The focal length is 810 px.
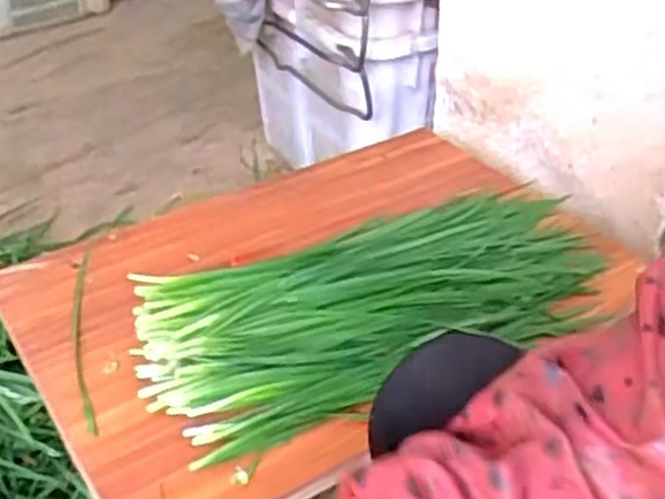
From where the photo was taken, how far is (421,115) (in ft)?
3.839

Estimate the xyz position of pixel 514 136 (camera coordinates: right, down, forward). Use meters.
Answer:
(0.227, -0.141, 1.006)

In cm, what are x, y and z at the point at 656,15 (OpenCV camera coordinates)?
(31.0, -22.4, 77.5)

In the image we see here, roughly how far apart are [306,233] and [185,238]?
0.123 m

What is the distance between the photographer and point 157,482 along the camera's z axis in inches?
22.73

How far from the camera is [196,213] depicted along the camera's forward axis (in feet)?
2.735

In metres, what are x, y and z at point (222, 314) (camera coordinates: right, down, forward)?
(-0.086, 0.051, 0.633)

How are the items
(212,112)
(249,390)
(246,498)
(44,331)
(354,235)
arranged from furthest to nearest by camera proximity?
(212,112) → (354,235) → (44,331) → (249,390) → (246,498)

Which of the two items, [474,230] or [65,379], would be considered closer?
[65,379]

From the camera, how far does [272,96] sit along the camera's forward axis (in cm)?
137.2

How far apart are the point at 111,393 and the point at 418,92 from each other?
664 mm

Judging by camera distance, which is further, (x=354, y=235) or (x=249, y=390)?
(x=354, y=235)

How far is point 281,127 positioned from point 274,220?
56.3cm

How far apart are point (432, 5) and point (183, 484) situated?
2.428 feet

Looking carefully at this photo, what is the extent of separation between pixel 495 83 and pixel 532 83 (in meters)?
0.060

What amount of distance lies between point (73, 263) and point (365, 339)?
31.3cm

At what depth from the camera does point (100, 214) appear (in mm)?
1357

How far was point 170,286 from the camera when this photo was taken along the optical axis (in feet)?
2.176

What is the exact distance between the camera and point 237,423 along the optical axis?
24.04 inches

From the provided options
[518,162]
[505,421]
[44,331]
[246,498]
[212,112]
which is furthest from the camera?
[212,112]

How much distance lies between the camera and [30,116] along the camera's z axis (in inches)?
64.05

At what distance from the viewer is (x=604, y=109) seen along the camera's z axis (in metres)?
0.870
